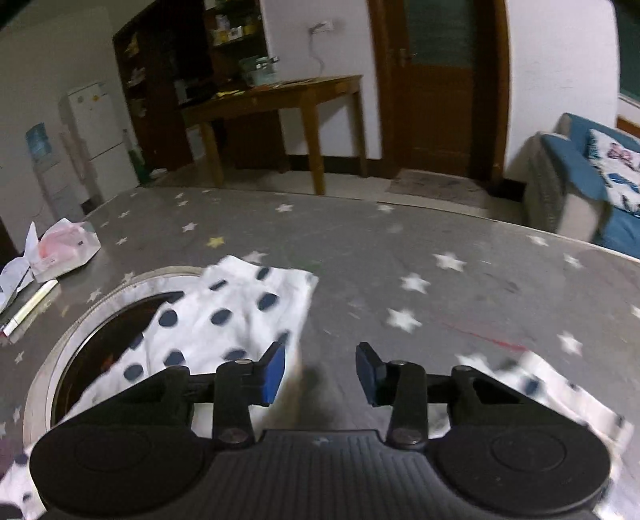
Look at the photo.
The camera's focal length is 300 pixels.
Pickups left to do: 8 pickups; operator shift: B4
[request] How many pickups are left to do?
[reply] There are 8 pickups left to do.
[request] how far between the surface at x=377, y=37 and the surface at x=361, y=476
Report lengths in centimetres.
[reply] about 203.6 cm
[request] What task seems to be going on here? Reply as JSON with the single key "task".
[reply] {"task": "moving spotted cloth into or out of a round container"}
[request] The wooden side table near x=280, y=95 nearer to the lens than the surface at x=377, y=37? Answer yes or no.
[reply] yes
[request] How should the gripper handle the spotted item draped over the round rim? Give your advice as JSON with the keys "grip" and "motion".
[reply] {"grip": "pinch a raised fold of the fabric between the jaws", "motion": "lift slowly so it does not snag on the rim"}
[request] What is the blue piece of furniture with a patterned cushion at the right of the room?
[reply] A sofa or armchair
